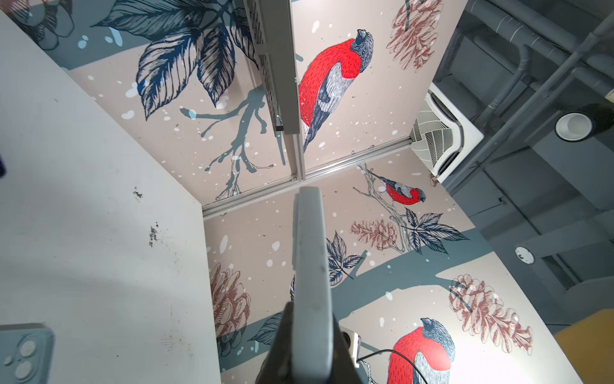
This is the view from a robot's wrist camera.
shallower of the spot at [102, 126] and the spot at [515, 56]:
The spot at [102, 126]
depth at the spot at [451, 131]:
211.0 cm
the spot at [149, 209] distance from lens:
50.5 cm
the spot at [413, 303] depth from viewpoint:
68.4 cm
depth at the spot at [129, 177]:
46.8 cm
d(the spot at [129, 177], the spot at [451, 131]):
248.8 cm
the spot at [81, 44] z distance from camera:
37.9 cm
